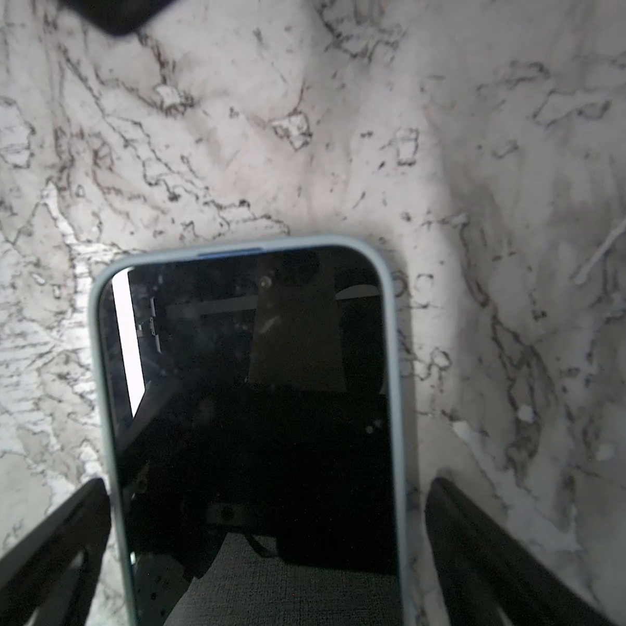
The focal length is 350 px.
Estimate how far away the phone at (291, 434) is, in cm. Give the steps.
Actual size: about 7.6 cm
Edges: (105, 447), (402, 427)
Apparent size = sqrt((402 - 105)^2 + (447 - 427)^2) = 298 px
Distance from the camera = focal length * actual size / apparent size = 350 * 7.6 / 298 = 8.9 cm
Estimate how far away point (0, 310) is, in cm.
9.7
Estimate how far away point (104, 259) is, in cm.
9.5
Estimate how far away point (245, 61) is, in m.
0.088
